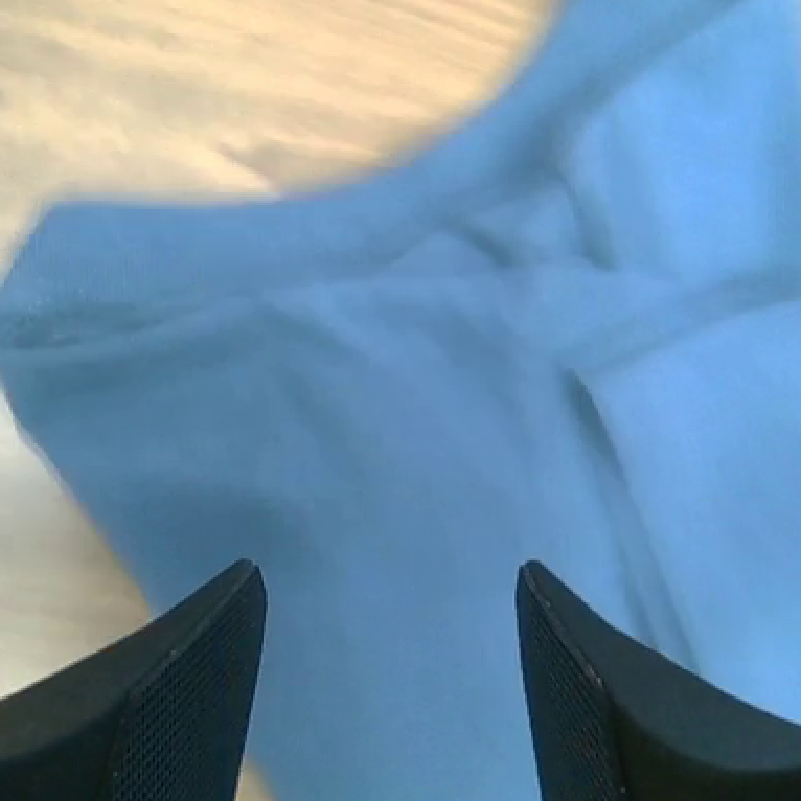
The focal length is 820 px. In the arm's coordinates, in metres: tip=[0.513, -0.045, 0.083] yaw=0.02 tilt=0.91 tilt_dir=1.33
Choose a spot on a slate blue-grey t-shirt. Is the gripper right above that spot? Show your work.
Slate blue-grey t-shirt: at (588, 341)
Going straight down, the gripper lands at: (315, 538)
Gap right in the picture ~ 0.079 m
Gap up in the picture ~ 0.054 m
Picture right, in the arm's axes = (cos(yaw), sin(yaw)) = (cos(0.02), sin(0.02)) = (1.000, 0.020)
Picture up, in the arm's axes = (-sin(yaw), cos(yaw)) = (-0.020, 1.000)
Move = gap right * picture right + gap up * picture up = 0.079 * (1.000, 0.020) + 0.054 * (-0.020, 1.000) = (0.078, 0.056) m
Goal = tip + move = (0.513, -0.045) + (0.078, 0.056) = (0.591, 0.011) m
Distance to move = sqrt(0.078**2 + 0.056**2) = 0.096 m
Lined up (within 0.02 m)? 0.096 >= 0.02, so no
